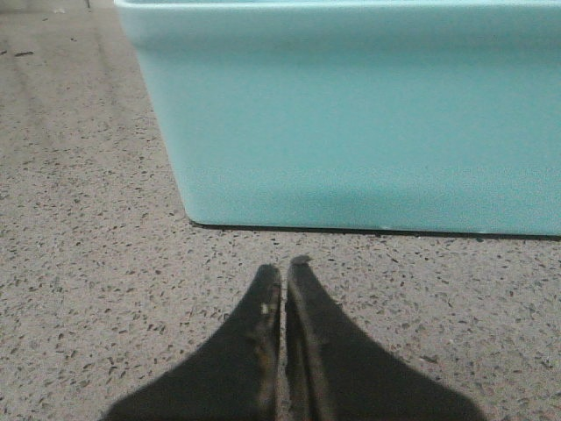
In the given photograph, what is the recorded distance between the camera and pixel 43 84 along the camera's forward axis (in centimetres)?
37.4

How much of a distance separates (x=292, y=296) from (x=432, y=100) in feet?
0.33

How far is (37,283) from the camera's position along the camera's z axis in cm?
18.3

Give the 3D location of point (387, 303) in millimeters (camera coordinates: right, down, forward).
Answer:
(42, 44, 172)

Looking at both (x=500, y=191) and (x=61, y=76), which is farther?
(x=61, y=76)

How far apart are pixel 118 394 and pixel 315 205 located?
0.10 metres

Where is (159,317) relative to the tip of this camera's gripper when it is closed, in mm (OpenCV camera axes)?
(-47, 15, 51)

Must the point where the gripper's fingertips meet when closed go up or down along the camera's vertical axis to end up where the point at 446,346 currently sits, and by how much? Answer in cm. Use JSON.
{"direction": "down", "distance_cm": 2.2}

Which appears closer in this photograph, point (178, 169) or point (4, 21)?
point (178, 169)

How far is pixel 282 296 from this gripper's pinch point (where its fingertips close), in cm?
3.8

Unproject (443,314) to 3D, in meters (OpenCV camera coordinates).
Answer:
(0.062, 0.047, 0.167)

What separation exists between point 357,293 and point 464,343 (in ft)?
0.14

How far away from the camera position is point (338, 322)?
81 millimetres

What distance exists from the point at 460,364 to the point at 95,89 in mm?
336

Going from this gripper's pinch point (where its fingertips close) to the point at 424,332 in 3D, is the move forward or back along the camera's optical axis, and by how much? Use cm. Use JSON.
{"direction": "forward", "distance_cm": 4.4}

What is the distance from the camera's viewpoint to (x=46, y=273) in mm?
188

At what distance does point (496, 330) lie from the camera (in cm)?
16.1

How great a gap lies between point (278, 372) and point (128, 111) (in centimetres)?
27.5

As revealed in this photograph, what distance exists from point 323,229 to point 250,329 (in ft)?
0.44

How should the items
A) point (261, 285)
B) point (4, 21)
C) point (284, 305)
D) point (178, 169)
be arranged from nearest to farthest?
point (261, 285)
point (284, 305)
point (178, 169)
point (4, 21)

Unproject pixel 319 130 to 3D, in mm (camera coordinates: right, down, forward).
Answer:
(15, -24, 168)

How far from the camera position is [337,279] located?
18.2 centimetres

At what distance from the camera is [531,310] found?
168 millimetres

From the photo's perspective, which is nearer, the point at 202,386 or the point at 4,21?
the point at 202,386

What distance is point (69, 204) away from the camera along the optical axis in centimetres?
22.9

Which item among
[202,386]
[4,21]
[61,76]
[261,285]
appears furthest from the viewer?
[4,21]

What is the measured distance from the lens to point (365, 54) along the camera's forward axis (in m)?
0.15
